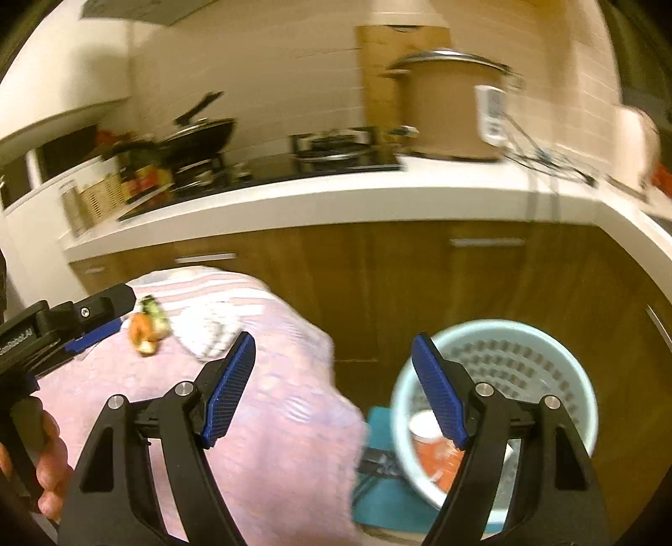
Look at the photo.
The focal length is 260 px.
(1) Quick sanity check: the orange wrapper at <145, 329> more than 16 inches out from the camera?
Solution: No
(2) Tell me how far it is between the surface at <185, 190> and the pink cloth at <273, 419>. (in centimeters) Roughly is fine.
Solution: 60 centimeters
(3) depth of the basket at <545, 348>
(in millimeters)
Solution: 262 millimeters
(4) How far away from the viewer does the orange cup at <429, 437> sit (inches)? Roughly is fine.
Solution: 12 inches
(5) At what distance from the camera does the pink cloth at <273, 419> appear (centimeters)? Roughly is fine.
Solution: 20 centimeters
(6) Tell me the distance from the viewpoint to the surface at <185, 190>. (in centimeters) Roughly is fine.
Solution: 56 centimeters
